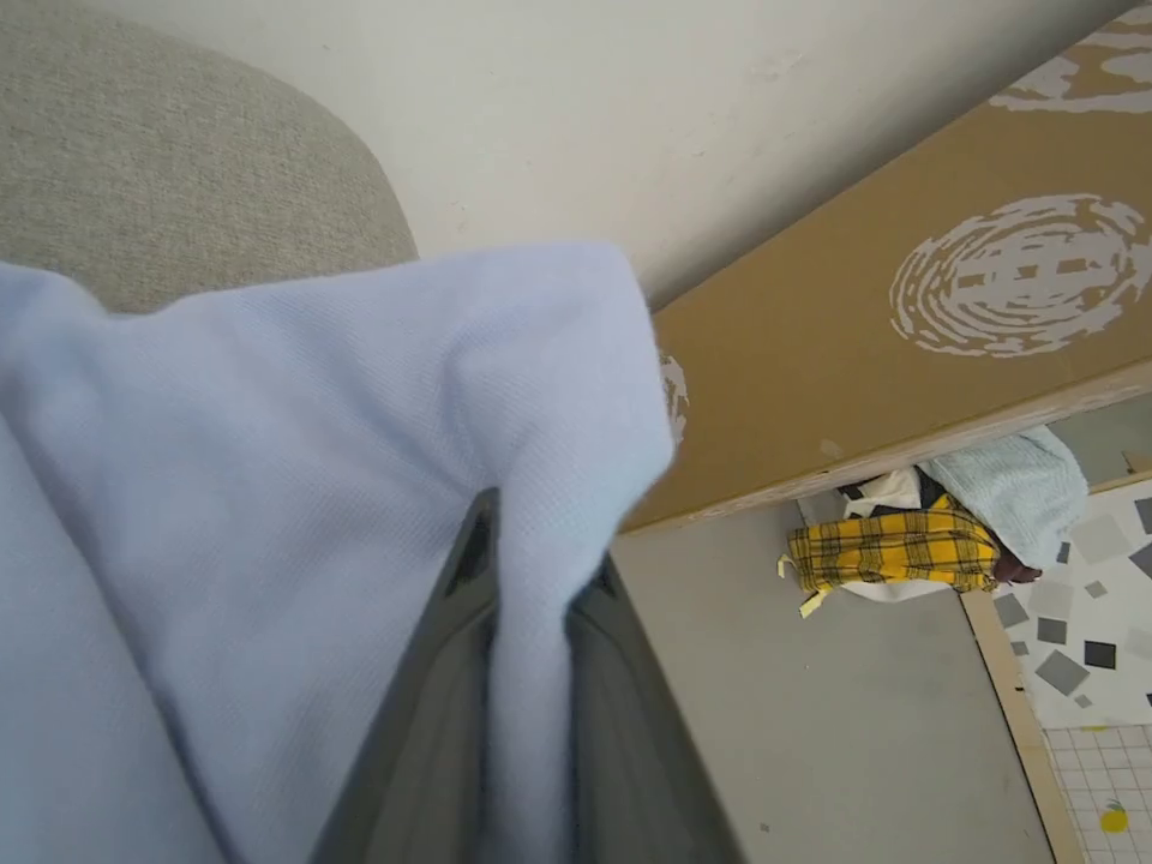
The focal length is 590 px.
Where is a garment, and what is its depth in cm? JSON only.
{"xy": [1015, 478], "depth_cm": 93.0}
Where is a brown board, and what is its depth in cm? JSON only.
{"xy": [1053, 265], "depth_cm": 46.8}
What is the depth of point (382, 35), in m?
0.39
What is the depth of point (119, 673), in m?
0.12
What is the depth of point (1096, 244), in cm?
44.6
